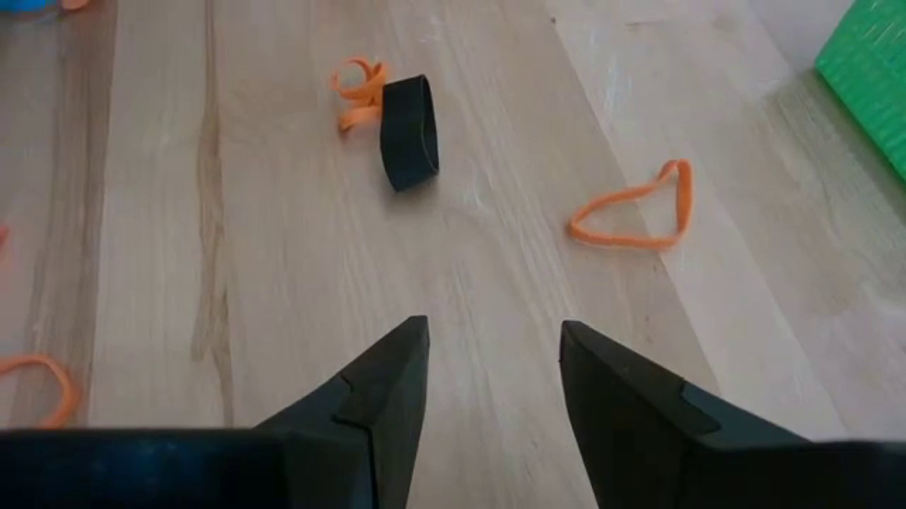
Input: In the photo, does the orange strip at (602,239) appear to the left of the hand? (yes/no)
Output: No.
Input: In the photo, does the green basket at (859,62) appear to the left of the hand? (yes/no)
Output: No.
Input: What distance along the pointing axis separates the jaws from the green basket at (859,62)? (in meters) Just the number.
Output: 0.176
